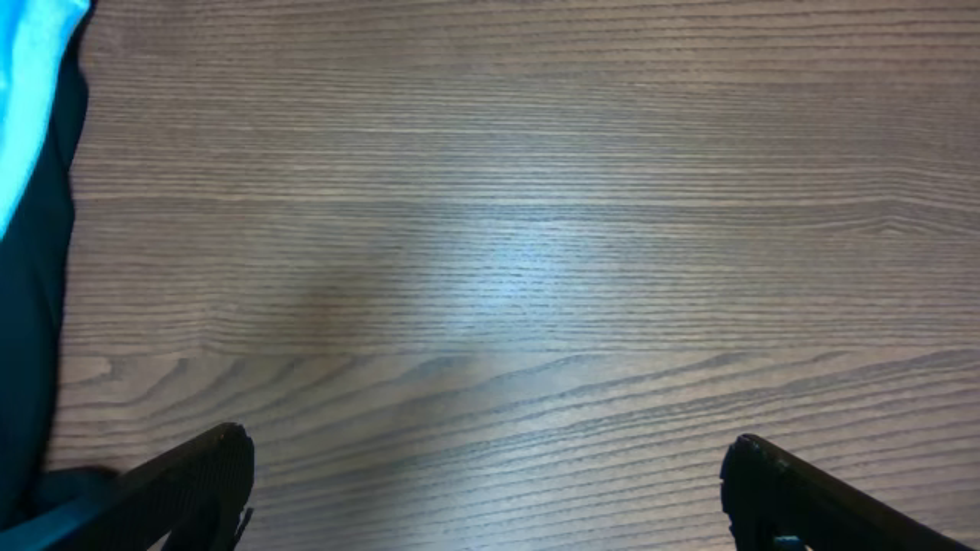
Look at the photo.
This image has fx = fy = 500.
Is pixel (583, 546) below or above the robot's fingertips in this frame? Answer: Below.
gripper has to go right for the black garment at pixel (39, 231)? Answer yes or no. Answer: No.
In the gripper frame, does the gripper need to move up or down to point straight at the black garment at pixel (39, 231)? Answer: Down.
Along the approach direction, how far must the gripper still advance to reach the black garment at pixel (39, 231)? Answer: Roughly 6.8 inches.
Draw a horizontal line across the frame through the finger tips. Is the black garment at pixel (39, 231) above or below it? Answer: Above.
